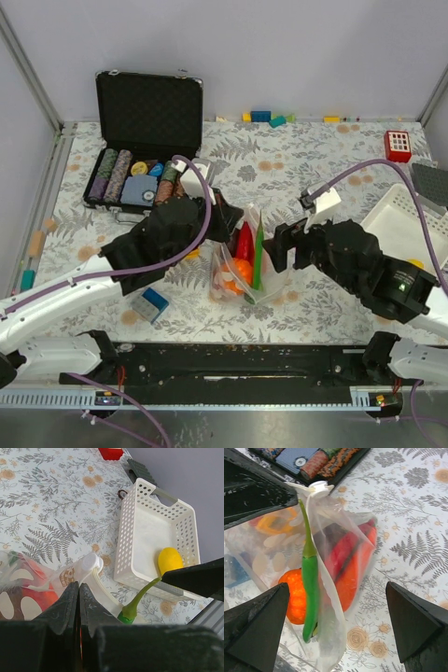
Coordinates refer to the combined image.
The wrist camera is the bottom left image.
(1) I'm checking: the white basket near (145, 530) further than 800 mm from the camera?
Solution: no
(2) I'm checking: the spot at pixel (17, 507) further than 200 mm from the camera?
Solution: yes
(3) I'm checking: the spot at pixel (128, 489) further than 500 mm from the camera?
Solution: yes
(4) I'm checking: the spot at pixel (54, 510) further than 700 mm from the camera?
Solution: no
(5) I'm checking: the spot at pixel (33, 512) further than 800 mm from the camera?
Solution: no
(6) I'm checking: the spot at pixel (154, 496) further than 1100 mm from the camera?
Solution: no
